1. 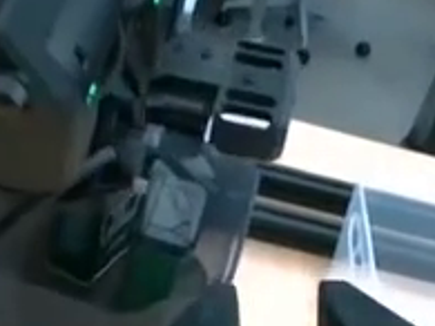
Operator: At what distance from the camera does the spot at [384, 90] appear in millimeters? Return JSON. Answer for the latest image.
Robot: {"value_mm": 2897}
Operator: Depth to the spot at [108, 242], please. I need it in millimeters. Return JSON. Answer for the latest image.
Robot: {"value_mm": 349}
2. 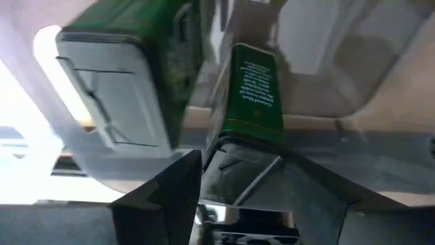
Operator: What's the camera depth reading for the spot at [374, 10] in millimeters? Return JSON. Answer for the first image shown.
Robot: {"value_mm": 3674}
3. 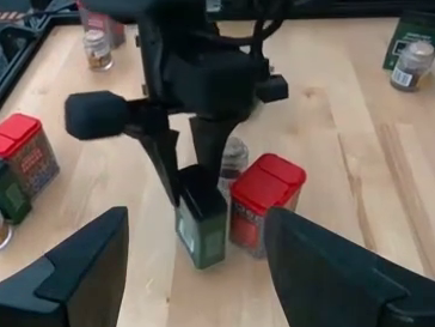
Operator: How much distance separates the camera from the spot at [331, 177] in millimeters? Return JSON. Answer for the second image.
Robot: {"value_mm": 75}
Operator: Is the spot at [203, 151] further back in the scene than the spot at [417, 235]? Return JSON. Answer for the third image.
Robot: {"value": false}
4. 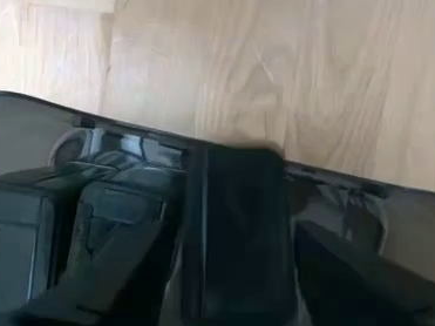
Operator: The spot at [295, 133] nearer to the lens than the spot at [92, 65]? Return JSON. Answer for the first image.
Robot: {"value": false}
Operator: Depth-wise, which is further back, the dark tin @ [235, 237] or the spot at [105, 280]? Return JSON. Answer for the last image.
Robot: {"value": "dark tin @ [235, 237]"}
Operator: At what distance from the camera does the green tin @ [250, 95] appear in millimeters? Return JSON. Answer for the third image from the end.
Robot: {"value_mm": 108}
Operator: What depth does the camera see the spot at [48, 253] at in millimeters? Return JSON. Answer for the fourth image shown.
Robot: {"value_mm": 110}
